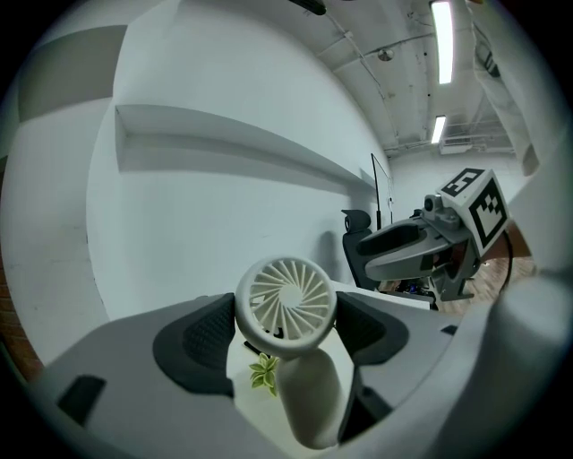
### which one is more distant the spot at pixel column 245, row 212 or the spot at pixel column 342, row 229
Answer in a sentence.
Comparing the spot at pixel column 342, row 229 and the spot at pixel column 245, row 212, the more distant object is the spot at pixel column 342, row 229.

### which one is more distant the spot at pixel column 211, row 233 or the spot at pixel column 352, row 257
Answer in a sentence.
Comparing the spot at pixel column 352, row 257 and the spot at pixel column 211, row 233, the more distant object is the spot at pixel column 352, row 257.

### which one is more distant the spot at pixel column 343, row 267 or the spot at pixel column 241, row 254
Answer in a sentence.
Comparing the spot at pixel column 241, row 254 and the spot at pixel column 343, row 267, the more distant object is the spot at pixel column 343, row 267.

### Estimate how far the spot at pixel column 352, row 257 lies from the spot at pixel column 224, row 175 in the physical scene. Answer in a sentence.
The distance from the spot at pixel column 224, row 175 to the spot at pixel column 352, row 257 is 30.9 inches.

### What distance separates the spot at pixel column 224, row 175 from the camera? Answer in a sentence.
In this image, the depth of the spot at pixel column 224, row 175 is roughly 20.0 inches.

